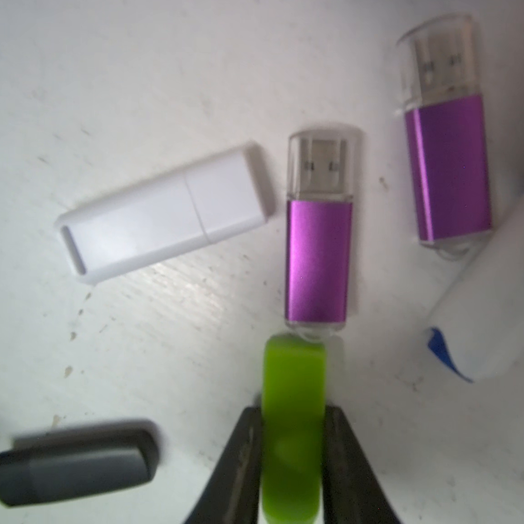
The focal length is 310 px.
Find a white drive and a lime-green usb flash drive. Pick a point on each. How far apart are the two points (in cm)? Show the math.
White drive: pixel (164, 220), depth ≈ 7.9 cm
Lime-green usb flash drive: pixel (293, 380), depth ≈ 8.4 cm
Difference across the image ≈ 5.3 cm
Depth difference = 8.4 − 7.9 = 0.5 cm
Straight-line distance = √(difference across the image² + depth difference²) = √(5.3² + 0.5²) = 5.3 cm
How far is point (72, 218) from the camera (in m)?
0.081
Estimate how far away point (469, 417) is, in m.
0.095
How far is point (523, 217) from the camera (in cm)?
7.2
